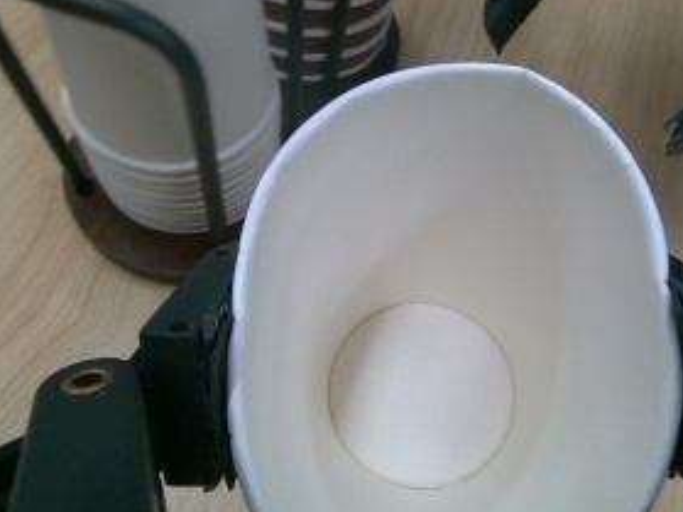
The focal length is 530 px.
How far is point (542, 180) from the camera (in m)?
0.10
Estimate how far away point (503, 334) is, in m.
0.14
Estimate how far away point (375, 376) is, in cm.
14.3
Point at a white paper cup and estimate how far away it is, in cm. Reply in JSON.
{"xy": [454, 373], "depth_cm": 14.0}
